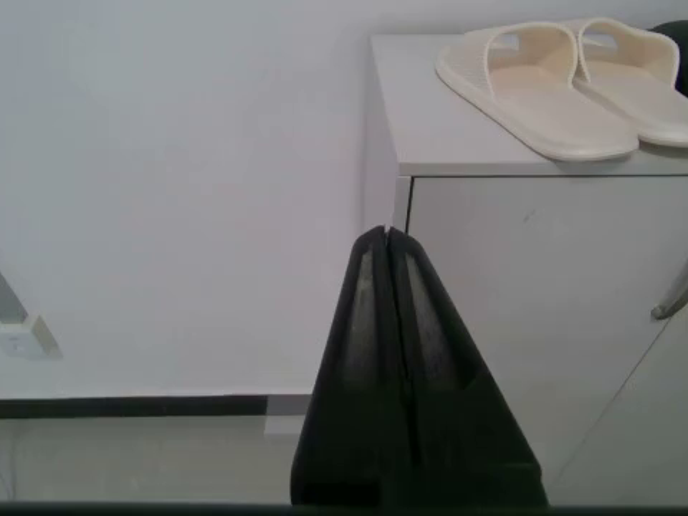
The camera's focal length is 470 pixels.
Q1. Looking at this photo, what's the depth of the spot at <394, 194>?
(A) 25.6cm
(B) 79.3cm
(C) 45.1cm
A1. (A) 25.6cm

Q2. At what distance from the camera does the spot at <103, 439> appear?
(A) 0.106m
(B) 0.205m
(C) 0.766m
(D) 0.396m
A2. (C) 0.766m

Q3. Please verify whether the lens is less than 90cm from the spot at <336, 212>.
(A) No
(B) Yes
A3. (B) Yes

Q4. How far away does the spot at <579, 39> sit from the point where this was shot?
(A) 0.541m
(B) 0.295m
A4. (B) 0.295m

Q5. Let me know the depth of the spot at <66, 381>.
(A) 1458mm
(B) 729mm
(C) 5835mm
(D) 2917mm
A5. (B) 729mm

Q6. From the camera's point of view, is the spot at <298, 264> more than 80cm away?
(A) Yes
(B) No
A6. (B) No

